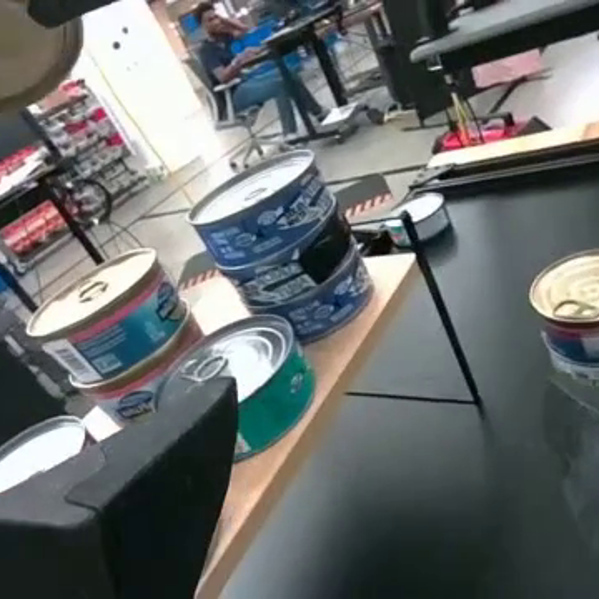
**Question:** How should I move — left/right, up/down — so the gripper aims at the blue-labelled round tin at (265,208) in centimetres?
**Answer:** Left 5.3 cm, up 0.4 cm.

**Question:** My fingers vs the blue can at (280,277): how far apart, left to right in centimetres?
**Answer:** Left 4.7 cm.

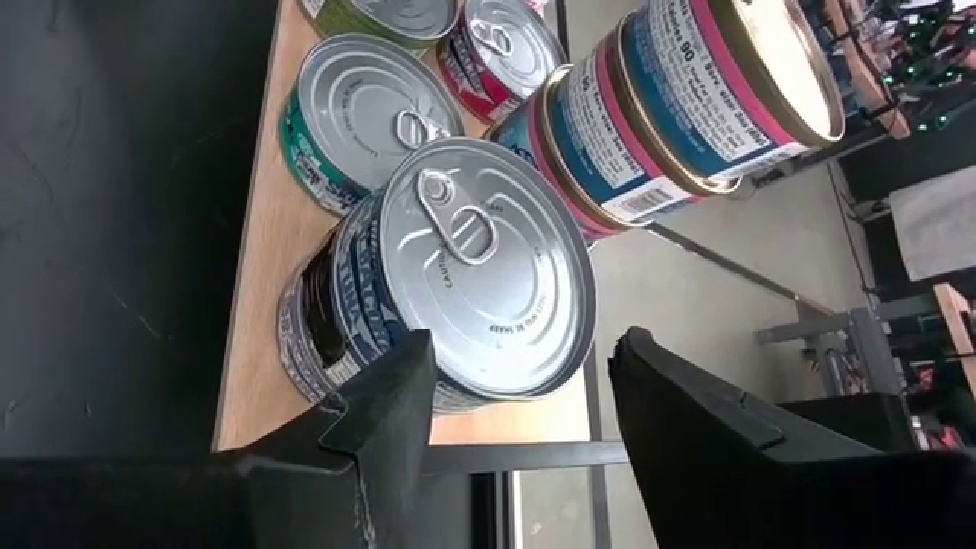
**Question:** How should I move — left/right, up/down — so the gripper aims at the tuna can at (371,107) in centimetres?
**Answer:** Left 6.3 cm, up 4.6 cm.

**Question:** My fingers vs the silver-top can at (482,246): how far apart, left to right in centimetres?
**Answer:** Left 1.2 cm.

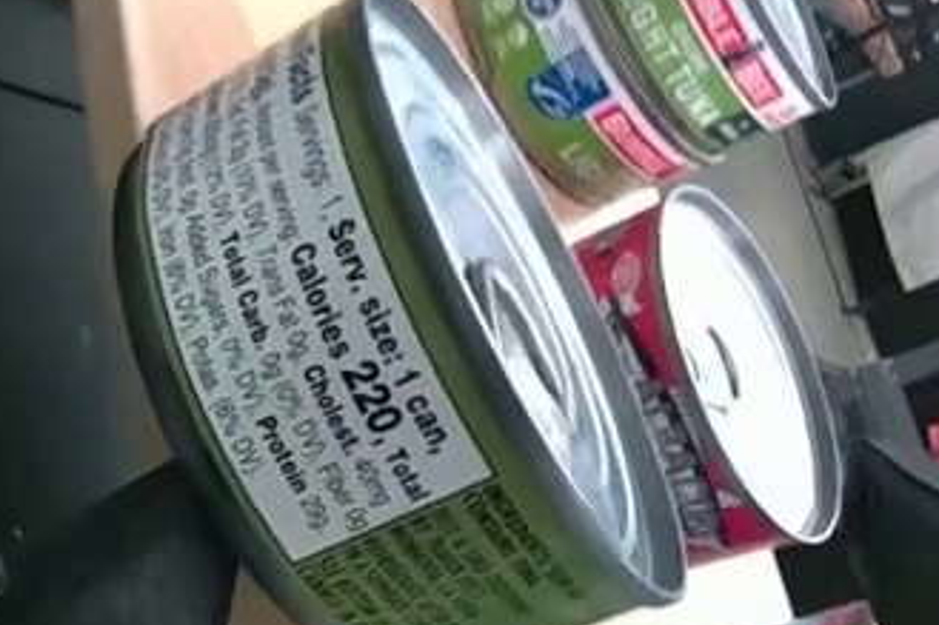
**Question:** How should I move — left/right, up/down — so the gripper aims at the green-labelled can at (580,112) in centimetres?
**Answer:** Right 1.3 cm, up 2.7 cm.

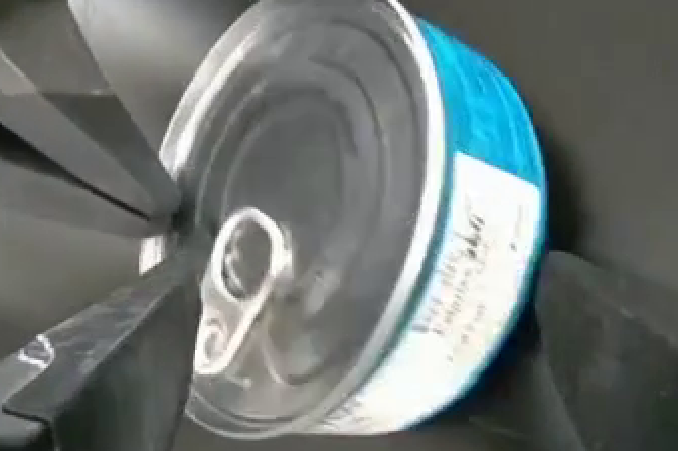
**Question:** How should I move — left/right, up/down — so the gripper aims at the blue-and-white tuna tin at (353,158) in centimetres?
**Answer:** Left 0.5 cm, up 1.8 cm.

